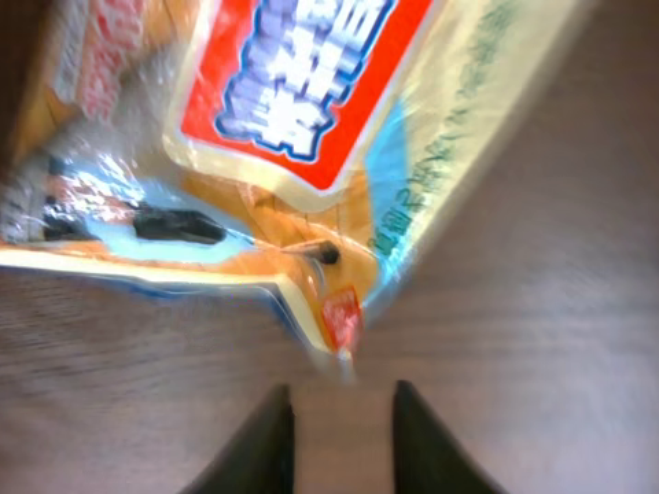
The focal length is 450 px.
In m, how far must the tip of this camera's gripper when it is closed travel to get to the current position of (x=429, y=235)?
0.087

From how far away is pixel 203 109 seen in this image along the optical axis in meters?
0.146

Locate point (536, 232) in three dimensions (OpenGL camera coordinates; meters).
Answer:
(0.077, 0.005, -0.162)

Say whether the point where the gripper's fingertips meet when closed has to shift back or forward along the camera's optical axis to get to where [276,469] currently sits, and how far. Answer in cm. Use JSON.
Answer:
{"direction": "back", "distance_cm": 2.2}

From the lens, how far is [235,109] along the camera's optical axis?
14.5 centimetres

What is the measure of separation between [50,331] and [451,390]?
183 mm

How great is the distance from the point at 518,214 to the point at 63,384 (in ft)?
0.722

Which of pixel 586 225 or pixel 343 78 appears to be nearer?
pixel 343 78

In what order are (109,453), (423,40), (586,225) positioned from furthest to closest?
(109,453) > (586,225) > (423,40)

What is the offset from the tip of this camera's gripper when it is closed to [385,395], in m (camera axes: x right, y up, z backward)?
(0.023, -0.037, -0.115)

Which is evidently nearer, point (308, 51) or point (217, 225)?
point (308, 51)

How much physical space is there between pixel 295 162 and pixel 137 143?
5.5 centimetres

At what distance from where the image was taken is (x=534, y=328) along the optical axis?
185 millimetres

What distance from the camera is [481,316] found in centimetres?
18.3

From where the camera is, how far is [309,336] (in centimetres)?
19.1

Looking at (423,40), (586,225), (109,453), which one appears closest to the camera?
(423,40)

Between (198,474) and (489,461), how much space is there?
159 millimetres

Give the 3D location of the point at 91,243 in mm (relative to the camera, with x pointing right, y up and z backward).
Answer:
(-92, 1, -176)

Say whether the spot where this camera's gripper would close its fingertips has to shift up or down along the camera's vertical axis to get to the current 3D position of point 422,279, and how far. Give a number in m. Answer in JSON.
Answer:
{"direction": "up", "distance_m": 0.021}

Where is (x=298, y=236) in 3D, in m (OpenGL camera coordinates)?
(-0.011, 0.004, -0.165)

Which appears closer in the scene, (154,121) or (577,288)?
(154,121)

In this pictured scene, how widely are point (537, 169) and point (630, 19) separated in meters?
0.050

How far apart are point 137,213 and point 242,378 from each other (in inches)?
3.53

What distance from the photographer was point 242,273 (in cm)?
17.7

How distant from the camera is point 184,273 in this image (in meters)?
0.180

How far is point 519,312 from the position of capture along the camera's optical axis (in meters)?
0.181

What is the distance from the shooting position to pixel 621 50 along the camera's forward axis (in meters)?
0.130
